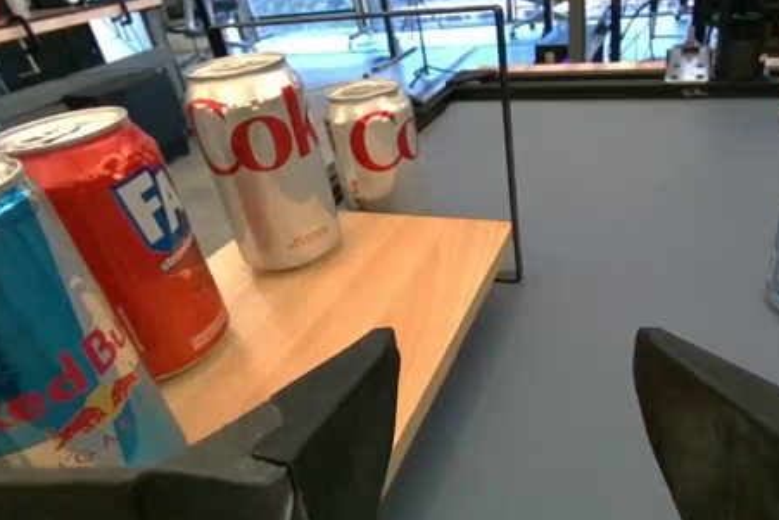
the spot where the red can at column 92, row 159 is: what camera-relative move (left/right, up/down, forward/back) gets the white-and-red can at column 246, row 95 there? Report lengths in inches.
1.4 inches left, 1.9 inches down and 2.8 inches back
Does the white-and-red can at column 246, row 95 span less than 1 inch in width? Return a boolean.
false
